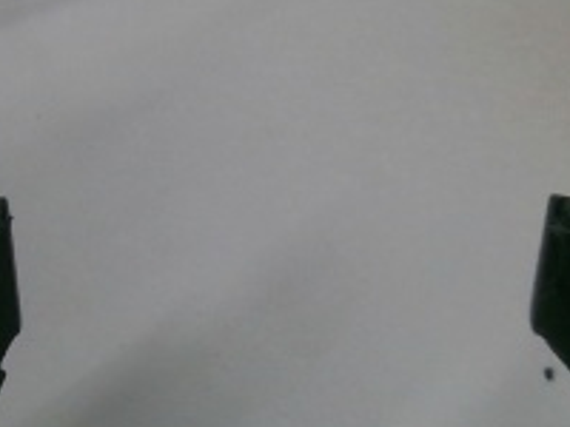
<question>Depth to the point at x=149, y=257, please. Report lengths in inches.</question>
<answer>approximately 6.1 inches</answer>
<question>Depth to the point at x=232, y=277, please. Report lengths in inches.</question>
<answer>approximately 6.2 inches</answer>
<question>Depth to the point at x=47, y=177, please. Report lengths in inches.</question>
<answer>approximately 6.4 inches</answer>
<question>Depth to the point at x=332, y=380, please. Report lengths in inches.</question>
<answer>approximately 5.8 inches</answer>
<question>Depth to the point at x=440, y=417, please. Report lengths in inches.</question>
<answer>approximately 5.8 inches</answer>
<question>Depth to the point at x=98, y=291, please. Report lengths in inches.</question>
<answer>approximately 5.8 inches</answer>
